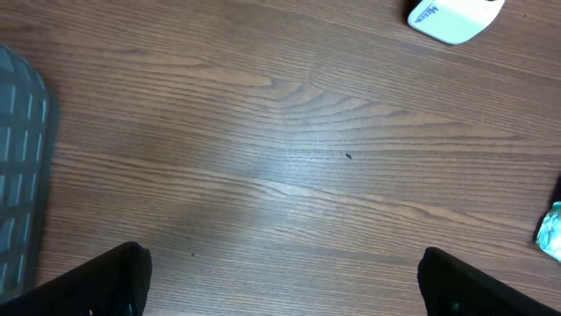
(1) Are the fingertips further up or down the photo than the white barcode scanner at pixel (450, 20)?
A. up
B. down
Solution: B.
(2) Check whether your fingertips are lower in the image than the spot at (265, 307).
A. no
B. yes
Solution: A.
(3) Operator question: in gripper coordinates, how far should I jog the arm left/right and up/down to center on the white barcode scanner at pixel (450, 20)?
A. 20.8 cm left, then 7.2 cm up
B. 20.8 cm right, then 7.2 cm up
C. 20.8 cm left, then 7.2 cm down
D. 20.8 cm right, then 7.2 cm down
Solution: B.
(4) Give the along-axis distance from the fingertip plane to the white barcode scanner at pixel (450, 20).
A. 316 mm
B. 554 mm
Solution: A.
